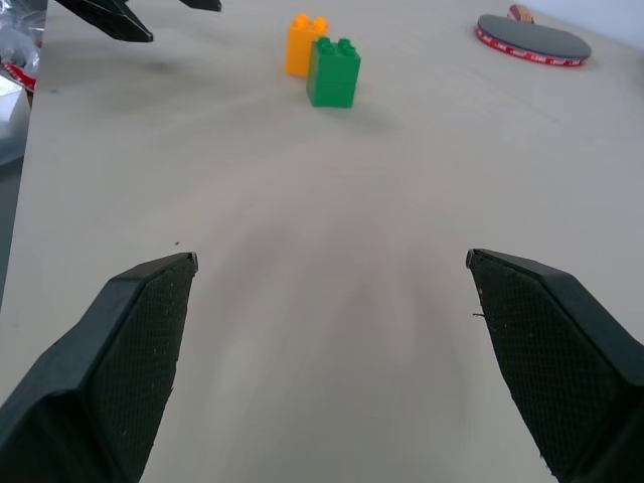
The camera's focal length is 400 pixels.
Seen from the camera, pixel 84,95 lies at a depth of 26.3 centimetres.
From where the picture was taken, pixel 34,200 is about 18.5 centimetres away.
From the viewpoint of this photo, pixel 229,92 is 29.4 centimetres away.
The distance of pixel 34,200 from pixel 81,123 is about 7.5 centimetres.
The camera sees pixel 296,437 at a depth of 12.1 centimetres.
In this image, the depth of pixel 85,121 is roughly 24.1 centimetres.
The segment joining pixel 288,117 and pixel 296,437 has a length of 21.5 centimetres.
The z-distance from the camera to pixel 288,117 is 27.9 centimetres.
